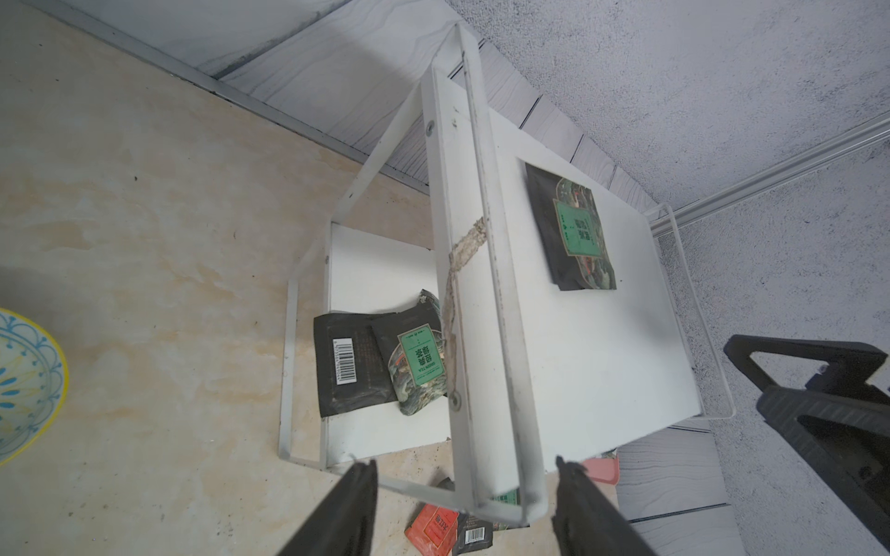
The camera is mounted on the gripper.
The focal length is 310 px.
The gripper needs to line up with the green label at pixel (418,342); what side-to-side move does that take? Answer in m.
0.036 m to the left.
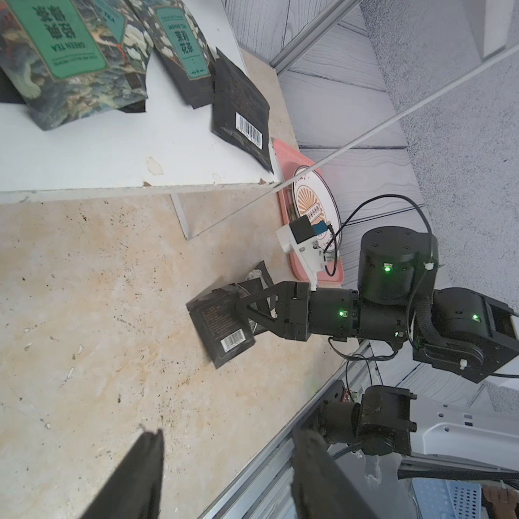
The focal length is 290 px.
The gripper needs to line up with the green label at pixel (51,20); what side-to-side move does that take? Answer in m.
0.083 m to the left.
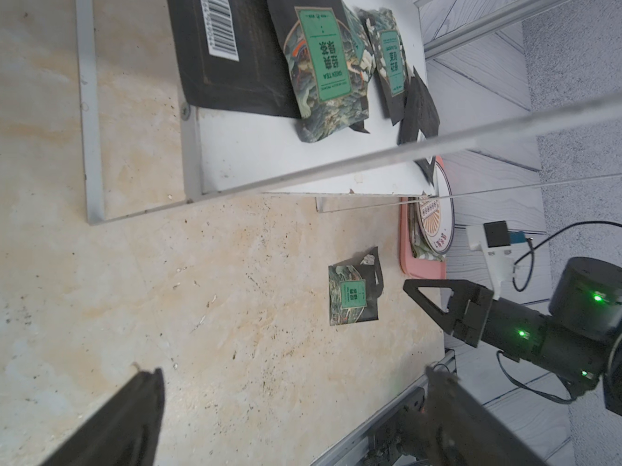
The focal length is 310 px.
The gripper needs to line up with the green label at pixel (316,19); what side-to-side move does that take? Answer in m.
0.020 m to the right.
